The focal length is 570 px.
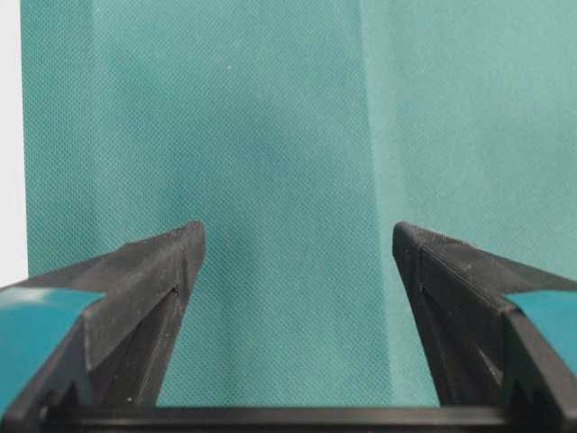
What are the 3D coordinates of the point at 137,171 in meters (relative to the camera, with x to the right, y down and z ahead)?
(-0.059, -0.016, 0.227)

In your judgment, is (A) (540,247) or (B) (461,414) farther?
(A) (540,247)

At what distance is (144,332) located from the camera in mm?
136

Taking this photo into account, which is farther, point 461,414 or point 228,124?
point 228,124

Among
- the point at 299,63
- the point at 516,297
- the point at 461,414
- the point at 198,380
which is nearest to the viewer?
the point at 461,414

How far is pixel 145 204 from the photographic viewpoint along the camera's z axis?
0.740ft

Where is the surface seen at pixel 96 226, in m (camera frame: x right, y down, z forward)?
(-0.074, 0.005, 0.223)

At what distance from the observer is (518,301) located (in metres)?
0.102

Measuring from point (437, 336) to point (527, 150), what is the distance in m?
0.130

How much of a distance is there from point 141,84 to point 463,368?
0.167 m

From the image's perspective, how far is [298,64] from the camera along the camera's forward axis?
23.7cm

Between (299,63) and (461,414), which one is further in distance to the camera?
(299,63)

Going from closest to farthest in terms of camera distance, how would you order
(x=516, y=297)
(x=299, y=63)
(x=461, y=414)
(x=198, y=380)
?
(x=461, y=414)
(x=516, y=297)
(x=198, y=380)
(x=299, y=63)

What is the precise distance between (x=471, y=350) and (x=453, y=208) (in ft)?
0.362

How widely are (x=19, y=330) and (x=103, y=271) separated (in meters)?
0.025

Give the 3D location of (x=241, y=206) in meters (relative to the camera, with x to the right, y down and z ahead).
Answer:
(-0.018, -0.003, 0.228)

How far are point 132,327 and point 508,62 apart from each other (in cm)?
19.7

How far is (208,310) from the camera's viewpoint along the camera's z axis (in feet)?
0.725

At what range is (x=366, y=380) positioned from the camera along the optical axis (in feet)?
0.723

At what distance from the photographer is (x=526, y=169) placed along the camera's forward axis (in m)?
0.236

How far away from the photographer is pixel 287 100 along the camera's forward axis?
9.25 inches

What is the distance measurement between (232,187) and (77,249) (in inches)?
2.52

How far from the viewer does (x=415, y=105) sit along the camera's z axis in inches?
9.36
